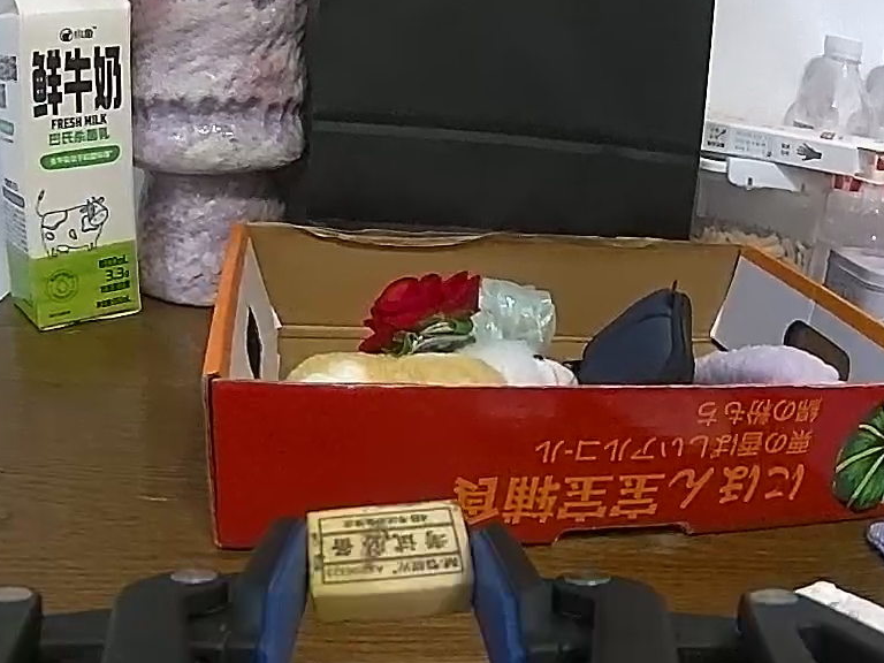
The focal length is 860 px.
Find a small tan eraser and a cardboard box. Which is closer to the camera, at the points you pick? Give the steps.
Small tan eraser: at (374, 561), depth ≈ 14.1 cm
Cardboard box: at (554, 463), depth ≈ 30.7 cm
Compare the depths: 14.1 < 30.7
Closer to the camera: small tan eraser
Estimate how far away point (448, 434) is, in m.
0.296
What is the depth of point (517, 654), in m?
0.101
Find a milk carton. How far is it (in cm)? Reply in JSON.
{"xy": [61, 31], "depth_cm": 45.0}
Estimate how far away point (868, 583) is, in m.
0.298
